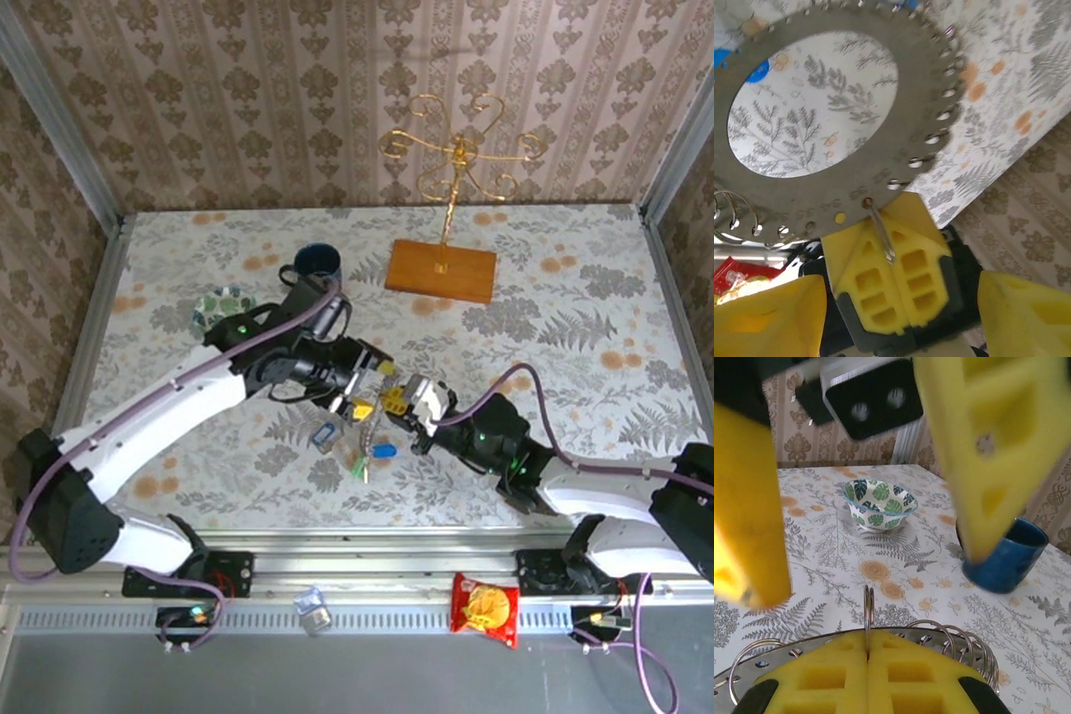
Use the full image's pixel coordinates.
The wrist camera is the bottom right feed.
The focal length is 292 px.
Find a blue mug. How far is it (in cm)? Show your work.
Pixel: (1003, 558)
Edges: (975, 584), (1044, 532)
Size in the image = sqrt((1044 - 975)^2 + (584 - 532)^2) = 86 px
Actual size ≈ 11.4 cm
Depth = focal length * actual size / size in the image = 292 * 11.4 / 86 = 38.7 cm
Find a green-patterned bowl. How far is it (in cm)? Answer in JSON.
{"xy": [880, 503], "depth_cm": 51.7}
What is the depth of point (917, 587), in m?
0.38
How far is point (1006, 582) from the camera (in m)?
0.38
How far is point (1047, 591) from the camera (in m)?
0.42
